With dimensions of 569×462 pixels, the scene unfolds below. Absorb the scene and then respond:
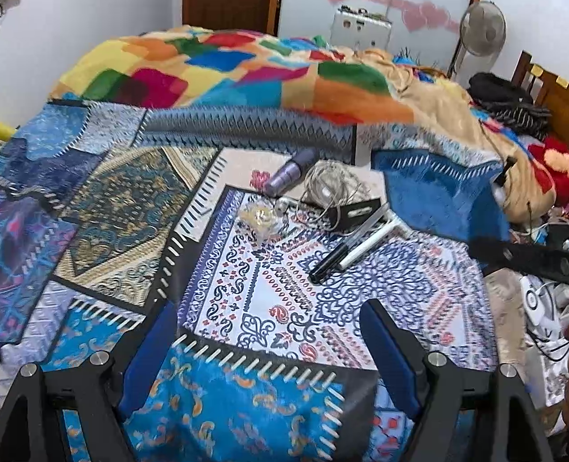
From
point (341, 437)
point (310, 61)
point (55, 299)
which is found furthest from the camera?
point (310, 61)

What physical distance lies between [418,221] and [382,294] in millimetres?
121

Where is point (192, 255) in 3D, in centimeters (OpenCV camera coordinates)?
(-8.3, 2.2, 23.7)

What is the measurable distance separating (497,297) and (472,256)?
18.4cm

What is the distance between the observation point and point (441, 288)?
24.8 centimetres

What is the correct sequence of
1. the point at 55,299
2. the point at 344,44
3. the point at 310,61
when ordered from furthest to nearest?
the point at 344,44
the point at 310,61
the point at 55,299

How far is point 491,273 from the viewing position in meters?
0.277

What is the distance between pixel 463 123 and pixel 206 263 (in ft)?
2.101

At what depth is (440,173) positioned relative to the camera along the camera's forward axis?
0.406 meters

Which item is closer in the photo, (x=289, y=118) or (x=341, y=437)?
(x=341, y=437)

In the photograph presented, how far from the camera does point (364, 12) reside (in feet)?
4.136

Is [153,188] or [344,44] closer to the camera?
[153,188]

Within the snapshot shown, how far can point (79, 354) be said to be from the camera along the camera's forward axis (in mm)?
160

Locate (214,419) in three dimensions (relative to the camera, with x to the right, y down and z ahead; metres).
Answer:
(-0.046, 0.132, 0.154)

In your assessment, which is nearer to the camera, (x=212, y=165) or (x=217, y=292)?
(x=217, y=292)

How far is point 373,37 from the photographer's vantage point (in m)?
1.289

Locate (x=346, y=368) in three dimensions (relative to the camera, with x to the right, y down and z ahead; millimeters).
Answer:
(50, 107, 191)

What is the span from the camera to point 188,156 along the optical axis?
1.096 feet

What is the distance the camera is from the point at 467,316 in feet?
0.750

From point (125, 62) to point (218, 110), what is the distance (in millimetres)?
303

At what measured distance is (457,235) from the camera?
30.1 centimetres

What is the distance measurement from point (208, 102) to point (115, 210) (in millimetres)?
267

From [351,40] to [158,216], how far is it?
165.1 centimetres
